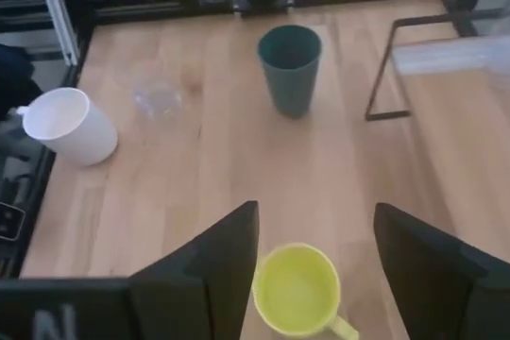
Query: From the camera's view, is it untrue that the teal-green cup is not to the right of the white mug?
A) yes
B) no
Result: A)
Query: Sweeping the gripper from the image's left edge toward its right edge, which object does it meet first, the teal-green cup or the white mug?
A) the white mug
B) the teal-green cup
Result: A)
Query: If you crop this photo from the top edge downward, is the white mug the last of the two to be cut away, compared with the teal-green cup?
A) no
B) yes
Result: B)
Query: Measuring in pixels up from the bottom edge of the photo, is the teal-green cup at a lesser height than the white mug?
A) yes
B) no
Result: B)
